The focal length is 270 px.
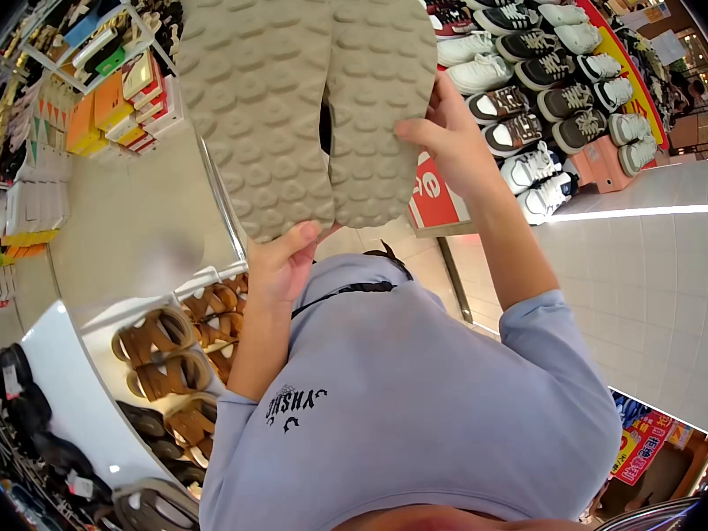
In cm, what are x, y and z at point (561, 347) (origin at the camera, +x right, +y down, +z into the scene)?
(20.8, 8.4, 20.6)

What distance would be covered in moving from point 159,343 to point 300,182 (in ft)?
1.699

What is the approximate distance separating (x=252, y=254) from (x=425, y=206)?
1.046 meters

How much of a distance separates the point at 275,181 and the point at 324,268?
0.280 metres

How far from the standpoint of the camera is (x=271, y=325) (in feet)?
0.969

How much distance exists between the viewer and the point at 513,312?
0.295m

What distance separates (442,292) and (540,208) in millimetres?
1085

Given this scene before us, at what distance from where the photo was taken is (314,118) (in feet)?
0.571

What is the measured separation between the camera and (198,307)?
0.784 m

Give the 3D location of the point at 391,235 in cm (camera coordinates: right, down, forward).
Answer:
(20.5, -16.6, 149.8)

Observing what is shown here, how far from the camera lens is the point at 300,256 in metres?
0.297

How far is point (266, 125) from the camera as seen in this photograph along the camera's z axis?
170 mm

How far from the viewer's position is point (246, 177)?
197mm

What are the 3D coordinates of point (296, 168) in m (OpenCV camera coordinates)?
(-0.046, -0.076, 0.202)

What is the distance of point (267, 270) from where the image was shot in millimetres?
258

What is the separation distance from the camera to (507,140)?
24.08 inches
